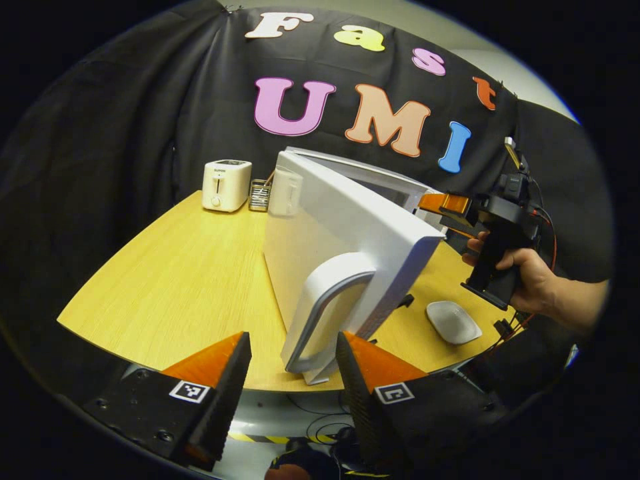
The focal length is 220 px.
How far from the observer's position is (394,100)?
65.1 centimetres

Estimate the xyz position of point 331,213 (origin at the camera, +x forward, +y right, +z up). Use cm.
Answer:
(17.4, 0.9, 2.5)

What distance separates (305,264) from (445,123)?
3.261 ft

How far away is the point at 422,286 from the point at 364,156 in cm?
59.2

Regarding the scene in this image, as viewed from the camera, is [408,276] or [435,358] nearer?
[408,276]

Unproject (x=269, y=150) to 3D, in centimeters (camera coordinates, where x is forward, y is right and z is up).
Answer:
(73.7, -18.7, 39.3)

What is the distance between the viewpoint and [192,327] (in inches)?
8.95

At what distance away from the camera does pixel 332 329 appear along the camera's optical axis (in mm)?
152

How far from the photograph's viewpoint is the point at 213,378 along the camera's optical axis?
0.235 ft

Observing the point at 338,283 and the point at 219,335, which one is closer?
the point at 338,283

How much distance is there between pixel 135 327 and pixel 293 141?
797mm

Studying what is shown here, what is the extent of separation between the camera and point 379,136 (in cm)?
73.9

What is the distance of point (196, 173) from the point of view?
2.331ft

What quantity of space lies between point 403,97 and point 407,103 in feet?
0.11

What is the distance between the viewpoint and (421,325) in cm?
35.4

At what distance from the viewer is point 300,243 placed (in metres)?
0.23

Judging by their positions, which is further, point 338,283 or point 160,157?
point 160,157

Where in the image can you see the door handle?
(319, 308)
